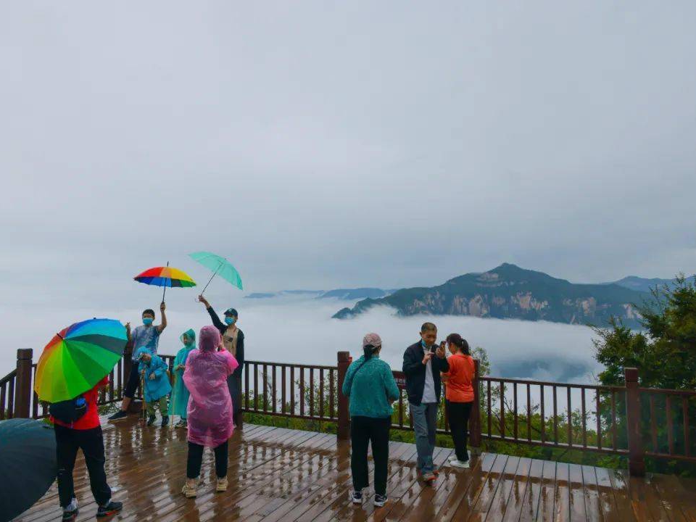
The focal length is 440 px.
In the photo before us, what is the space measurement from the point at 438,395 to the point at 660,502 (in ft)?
8.47

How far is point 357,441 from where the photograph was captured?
4.63m

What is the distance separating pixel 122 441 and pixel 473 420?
5.62 m

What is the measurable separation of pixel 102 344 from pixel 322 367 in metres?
4.34

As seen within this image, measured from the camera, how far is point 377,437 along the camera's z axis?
458 centimetres

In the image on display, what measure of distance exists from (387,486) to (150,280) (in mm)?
5517

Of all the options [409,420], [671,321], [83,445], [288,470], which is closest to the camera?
[83,445]

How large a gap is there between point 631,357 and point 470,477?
15.8 ft

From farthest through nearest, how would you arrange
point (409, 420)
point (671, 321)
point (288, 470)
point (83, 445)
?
point (671, 321), point (409, 420), point (288, 470), point (83, 445)

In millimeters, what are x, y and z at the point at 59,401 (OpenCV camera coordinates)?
(-2498, 1217, 3711)

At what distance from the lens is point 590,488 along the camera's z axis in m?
5.35

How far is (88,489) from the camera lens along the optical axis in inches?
202

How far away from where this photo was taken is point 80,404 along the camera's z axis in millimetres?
3972

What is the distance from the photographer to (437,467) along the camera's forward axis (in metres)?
5.97

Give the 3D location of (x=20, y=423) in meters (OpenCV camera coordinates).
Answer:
(-2.91, 1.44, 3.80)

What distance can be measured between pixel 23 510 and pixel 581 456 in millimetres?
11942

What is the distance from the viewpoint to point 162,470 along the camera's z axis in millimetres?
5753

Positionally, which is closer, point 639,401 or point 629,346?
point 639,401

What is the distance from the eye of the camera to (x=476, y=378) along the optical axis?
6.59 metres

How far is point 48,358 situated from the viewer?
3772mm

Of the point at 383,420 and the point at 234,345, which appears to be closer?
the point at 383,420

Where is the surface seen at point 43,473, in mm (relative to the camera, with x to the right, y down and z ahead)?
(-2595, 1812, 3638)
